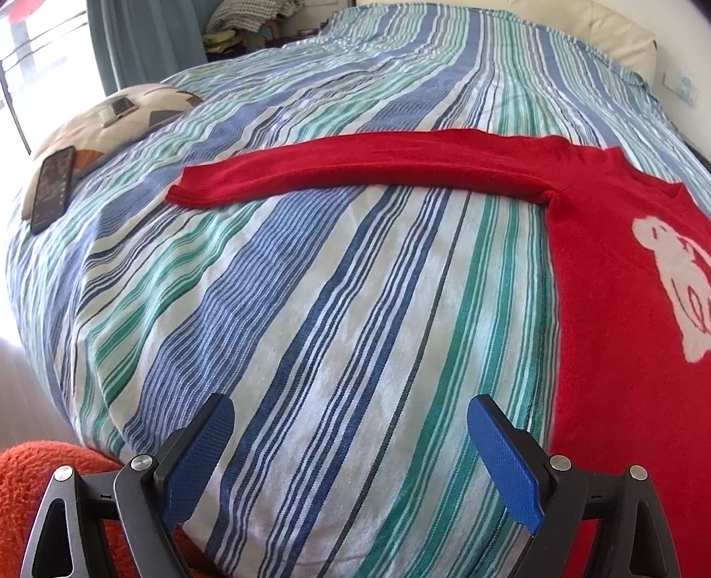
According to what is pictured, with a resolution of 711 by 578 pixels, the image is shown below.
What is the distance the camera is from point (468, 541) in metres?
0.089

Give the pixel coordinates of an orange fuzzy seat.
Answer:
(13, 502)

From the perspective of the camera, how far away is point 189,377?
0.443ft

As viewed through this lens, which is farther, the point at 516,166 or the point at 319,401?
the point at 516,166

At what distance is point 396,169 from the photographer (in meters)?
0.219

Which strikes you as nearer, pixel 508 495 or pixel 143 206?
pixel 508 495

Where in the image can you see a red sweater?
(622, 299)

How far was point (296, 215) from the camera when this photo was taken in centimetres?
20.4

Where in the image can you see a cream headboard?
(505, 0)

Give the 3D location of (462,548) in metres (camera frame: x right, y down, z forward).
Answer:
(0.045, 0.104, 0.088)

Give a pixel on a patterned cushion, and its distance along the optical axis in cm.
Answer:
[115,122], 35.7 cm

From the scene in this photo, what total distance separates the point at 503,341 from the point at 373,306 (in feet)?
0.228

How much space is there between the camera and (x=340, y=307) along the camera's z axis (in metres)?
0.160

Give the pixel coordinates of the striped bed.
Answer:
(301, 304)

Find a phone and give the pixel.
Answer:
(53, 187)

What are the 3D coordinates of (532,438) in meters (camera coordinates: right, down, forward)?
(0.054, 0.044, 0.076)

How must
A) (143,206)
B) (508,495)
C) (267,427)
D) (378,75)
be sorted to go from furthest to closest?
(378,75) → (143,206) → (267,427) → (508,495)

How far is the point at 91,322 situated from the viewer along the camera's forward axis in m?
0.148

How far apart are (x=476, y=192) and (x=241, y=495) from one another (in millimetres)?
241

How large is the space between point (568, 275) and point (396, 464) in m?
0.152

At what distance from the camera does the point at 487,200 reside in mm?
211

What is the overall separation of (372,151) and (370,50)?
2.560 ft

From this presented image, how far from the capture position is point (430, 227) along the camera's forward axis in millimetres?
193
